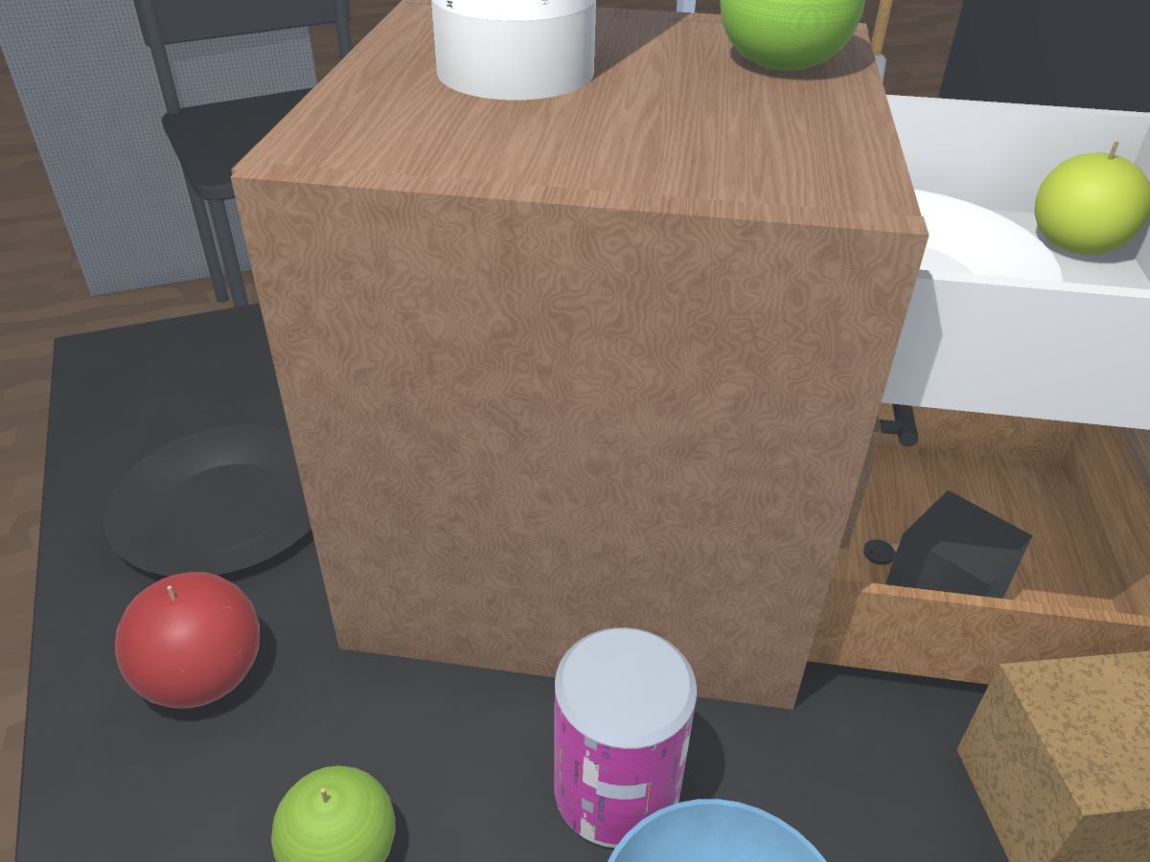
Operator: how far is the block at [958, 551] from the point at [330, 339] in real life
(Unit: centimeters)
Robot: 41.1 cm.
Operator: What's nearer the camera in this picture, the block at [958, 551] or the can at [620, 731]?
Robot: The can.
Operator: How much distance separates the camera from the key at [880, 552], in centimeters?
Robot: 68.0 cm.
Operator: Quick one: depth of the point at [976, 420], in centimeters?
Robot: 74.9 cm.
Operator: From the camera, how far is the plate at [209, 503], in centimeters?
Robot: 73.3 cm.
